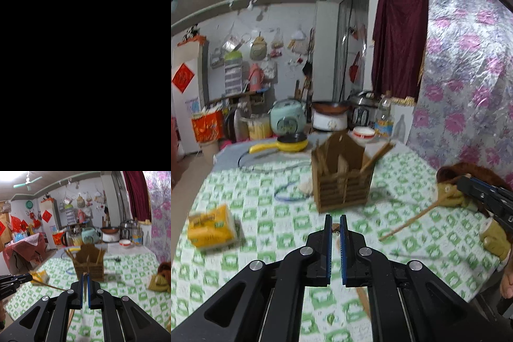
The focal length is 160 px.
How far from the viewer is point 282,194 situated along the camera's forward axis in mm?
456

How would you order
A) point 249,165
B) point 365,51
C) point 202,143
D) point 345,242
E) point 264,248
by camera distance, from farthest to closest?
point 202,143
point 365,51
point 249,165
point 264,248
point 345,242

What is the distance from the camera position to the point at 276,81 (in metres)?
1.96

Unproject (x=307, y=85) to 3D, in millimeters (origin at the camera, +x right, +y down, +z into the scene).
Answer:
(-489, -1252, 2099)

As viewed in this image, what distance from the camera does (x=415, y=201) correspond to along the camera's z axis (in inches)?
18.72

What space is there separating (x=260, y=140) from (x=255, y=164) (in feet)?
0.95

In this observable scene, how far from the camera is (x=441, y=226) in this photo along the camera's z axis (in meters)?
0.39

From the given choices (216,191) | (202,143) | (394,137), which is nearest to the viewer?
(216,191)

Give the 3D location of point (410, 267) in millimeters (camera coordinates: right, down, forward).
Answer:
(34, 46, 63)

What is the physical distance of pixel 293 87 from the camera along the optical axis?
212.2 centimetres

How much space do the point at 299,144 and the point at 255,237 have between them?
1.545 ft

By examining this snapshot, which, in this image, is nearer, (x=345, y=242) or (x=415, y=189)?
(x=345, y=242)

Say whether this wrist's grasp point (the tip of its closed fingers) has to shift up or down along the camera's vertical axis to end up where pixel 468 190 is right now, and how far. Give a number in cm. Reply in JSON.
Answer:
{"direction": "up", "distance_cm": 2.2}

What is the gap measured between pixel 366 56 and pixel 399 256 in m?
1.51

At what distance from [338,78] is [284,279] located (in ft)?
7.90

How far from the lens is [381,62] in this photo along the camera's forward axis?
988 millimetres

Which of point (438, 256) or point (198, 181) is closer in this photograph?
point (438, 256)

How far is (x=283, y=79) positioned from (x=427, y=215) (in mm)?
2428

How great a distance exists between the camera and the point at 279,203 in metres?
0.42

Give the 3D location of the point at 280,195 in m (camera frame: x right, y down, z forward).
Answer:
(-0.182, 0.071, 0.453)

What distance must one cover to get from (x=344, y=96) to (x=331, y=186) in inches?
89.90

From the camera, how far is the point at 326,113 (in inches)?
36.30

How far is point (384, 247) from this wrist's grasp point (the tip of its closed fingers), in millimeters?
266

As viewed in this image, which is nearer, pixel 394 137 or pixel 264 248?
pixel 264 248

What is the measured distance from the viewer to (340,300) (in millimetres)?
226

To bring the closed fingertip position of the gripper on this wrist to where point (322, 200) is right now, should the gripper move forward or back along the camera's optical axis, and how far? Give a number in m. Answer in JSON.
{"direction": "forward", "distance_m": 0.266}

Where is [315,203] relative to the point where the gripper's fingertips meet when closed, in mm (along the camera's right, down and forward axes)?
(-65, 47, 297)
